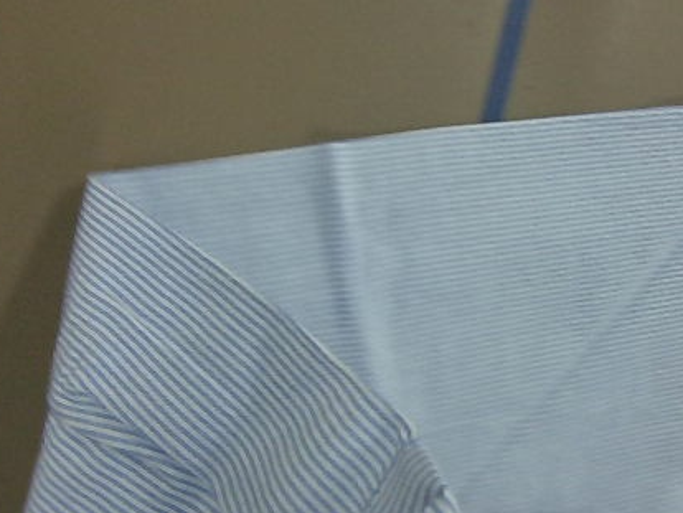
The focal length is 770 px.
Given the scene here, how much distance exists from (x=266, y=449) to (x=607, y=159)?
7.64 inches

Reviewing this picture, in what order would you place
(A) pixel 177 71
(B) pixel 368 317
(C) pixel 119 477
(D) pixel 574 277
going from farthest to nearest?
(D) pixel 574 277 > (B) pixel 368 317 > (A) pixel 177 71 > (C) pixel 119 477

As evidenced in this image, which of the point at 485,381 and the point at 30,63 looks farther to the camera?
the point at 485,381

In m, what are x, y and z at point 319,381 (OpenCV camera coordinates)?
(-0.006, 0.037, 0.229)

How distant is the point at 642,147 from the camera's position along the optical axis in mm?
329

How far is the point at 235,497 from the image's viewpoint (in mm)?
230

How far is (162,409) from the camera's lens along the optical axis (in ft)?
0.807

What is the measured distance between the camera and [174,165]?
272 mm

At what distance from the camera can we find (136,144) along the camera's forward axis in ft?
0.880

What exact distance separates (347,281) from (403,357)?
0.126 feet

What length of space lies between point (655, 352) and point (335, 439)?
187 mm

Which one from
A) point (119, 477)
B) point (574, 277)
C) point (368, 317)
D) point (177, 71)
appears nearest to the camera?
point (119, 477)

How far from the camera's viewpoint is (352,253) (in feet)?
0.955

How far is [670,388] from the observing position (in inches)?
13.35

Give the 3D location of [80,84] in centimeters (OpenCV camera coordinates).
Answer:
(-8.7, -5.7, 26.2)

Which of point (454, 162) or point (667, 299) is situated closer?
point (454, 162)

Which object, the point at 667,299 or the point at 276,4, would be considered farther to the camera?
the point at 667,299

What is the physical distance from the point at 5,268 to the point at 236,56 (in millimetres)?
105

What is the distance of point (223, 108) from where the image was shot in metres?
0.276

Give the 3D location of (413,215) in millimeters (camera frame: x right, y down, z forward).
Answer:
(28, -16, 299)

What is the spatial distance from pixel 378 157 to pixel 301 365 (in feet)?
0.311

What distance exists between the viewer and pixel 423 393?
11.95 inches

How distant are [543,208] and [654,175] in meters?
0.059
